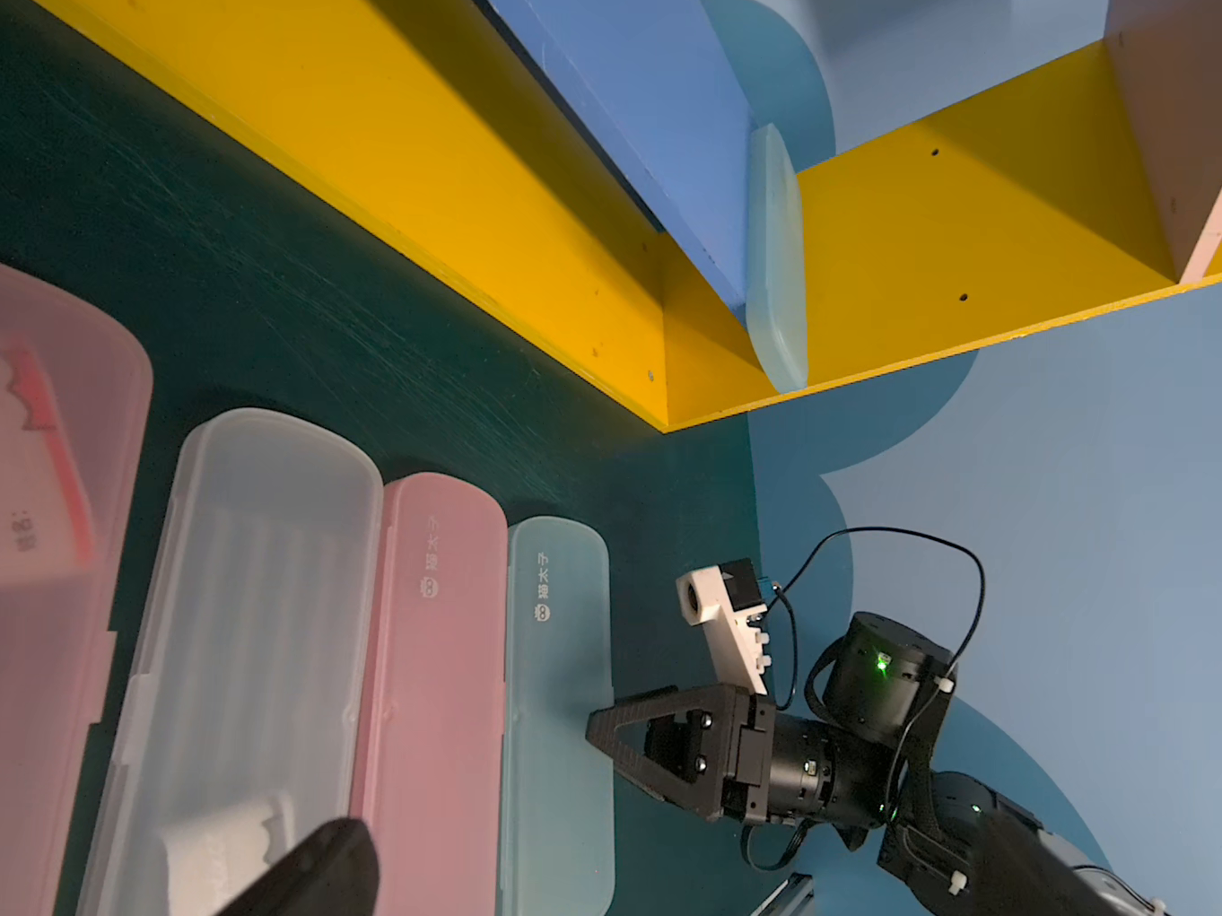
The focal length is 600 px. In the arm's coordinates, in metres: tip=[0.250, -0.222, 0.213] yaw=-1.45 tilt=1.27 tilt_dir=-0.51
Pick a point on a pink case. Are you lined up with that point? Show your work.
Pink case: at (425, 789)
Going straight down, the gripper lands at: (98, 802)
Error right in the image ≈ 0.117 m
Error up in the image ≈ 0.000 m
Image right, in the arm's axes = (cos(yaw), sin(yaw)) = (cos(-1.45), sin(-1.45)) = (0.121, -0.993)
Image up, in the arm's axes = (-sin(yaw), cos(yaw)) = (0.993, 0.121)
Move = error right * image right + error up * image up = 0.117 * (0.121, -0.993) + 0.000 * (0.993, 0.121) = (0.014, -0.116) m
Goal = tip + move = (0.250, -0.222) + (0.014, -0.116) = (0.264, -0.338) m
Distance to move = sqrt(0.014^2 + (-0.116)^2) = 0.117 m
Lined up (within 0.02 m)? 0.117 >= 0.02, so no
